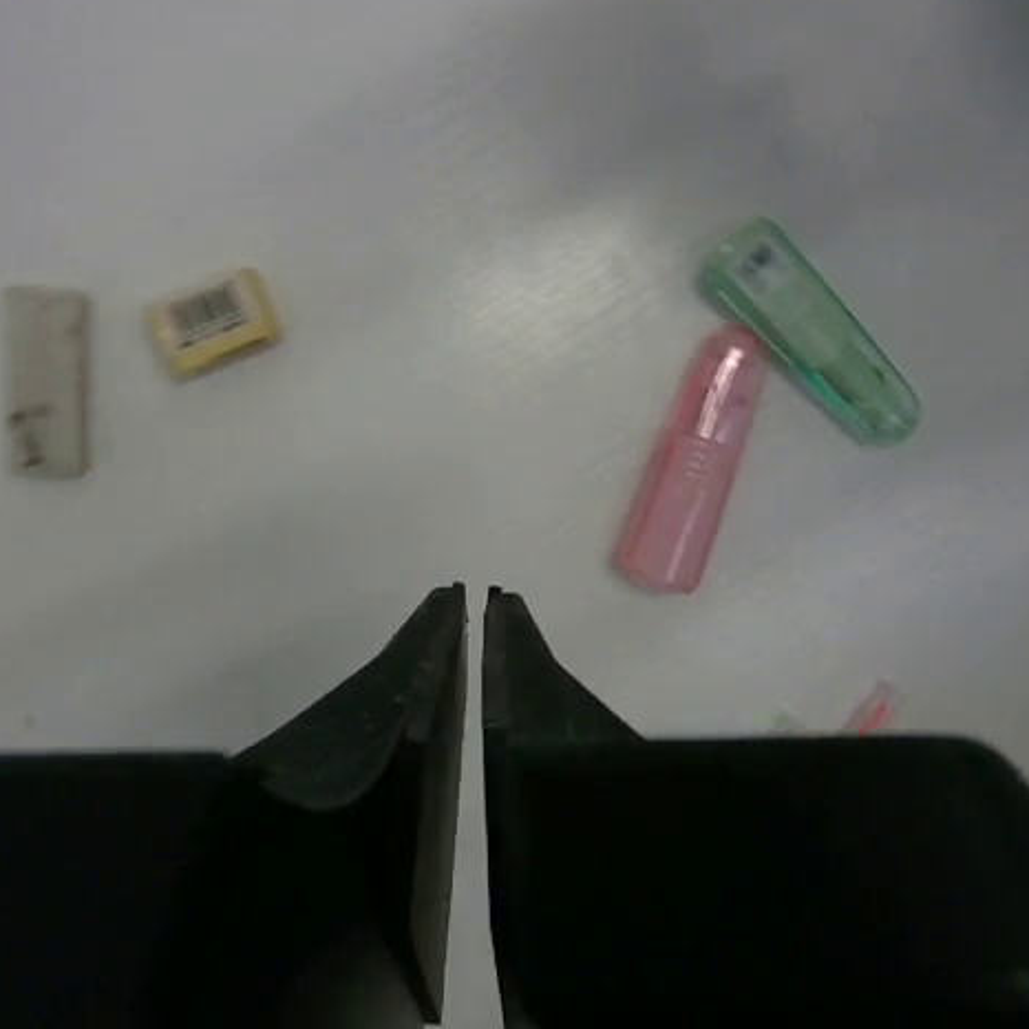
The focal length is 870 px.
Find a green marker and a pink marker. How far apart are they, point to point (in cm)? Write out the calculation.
Green marker: pixel (758, 277), depth ≈ 26.4 cm
Pink marker: pixel (674, 520), depth ≈ 27.0 cm
Offset across the image ≈ 7.8 cm
Depth offset = 27.0 - 26.4 = 0.6 cm
Total distance = sqrt(offset across the image^2 + depth offset^2) = sqrt(7.8^2 + 0.6^2) = 7.8 cm
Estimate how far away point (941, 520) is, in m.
0.287
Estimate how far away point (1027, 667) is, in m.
0.294
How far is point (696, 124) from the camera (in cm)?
26.6
